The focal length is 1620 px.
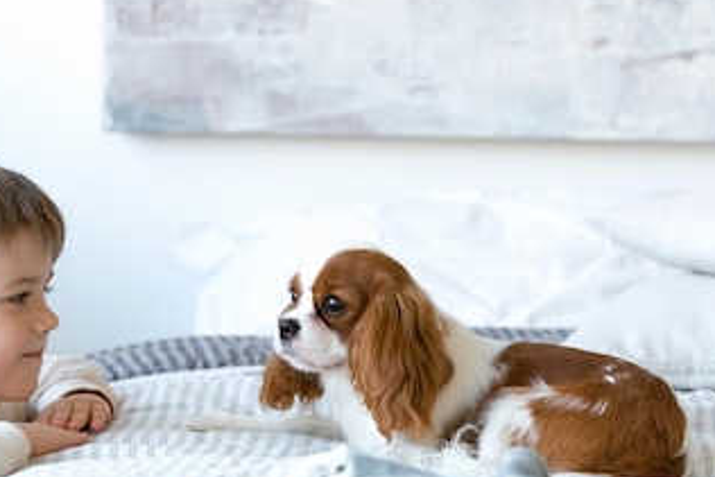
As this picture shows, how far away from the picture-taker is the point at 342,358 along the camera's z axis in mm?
1508

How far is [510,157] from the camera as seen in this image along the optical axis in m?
2.66

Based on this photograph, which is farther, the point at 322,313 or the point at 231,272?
the point at 231,272

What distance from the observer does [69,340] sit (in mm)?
2728

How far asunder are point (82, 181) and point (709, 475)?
57.4 inches

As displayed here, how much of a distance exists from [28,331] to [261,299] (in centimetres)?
77

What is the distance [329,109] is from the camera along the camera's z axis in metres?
2.63

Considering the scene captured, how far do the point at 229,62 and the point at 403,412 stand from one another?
1283 millimetres

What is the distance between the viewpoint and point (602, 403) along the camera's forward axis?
1467 millimetres

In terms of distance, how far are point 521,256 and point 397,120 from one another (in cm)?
40

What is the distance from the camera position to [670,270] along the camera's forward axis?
2.22 metres

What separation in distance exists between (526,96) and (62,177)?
0.78 meters

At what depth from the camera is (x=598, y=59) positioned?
2601 mm

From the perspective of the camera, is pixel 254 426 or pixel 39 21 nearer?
pixel 254 426

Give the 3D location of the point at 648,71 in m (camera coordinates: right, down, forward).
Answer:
(0.46, -0.27, 2.60)

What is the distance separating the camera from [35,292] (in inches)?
60.8

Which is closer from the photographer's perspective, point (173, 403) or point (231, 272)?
point (173, 403)

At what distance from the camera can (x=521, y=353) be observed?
1.54 meters

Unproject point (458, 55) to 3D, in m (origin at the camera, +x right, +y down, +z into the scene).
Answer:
(0.16, -0.29, 2.61)

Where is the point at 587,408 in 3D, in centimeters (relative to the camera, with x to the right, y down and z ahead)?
(20, 15, 147)

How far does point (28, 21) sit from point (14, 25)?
2 cm
